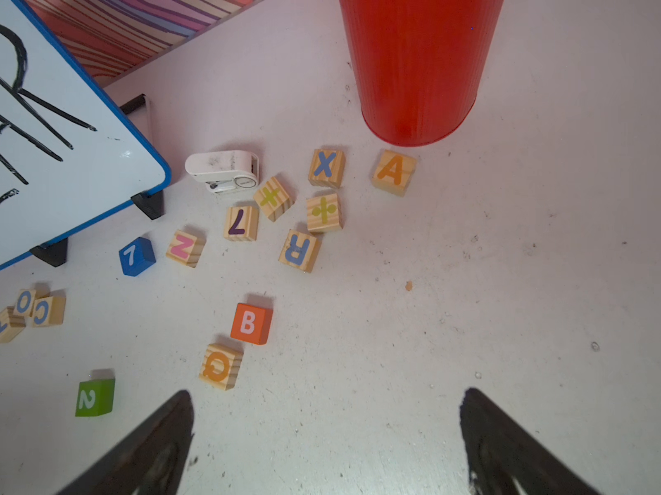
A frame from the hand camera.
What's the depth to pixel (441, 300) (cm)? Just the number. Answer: 22.7
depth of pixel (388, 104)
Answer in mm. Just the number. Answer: 225
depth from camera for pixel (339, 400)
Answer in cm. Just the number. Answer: 23.0
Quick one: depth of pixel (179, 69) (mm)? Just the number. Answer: 381
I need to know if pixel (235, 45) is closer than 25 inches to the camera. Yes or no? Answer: yes
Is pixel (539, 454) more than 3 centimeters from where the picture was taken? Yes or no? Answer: yes
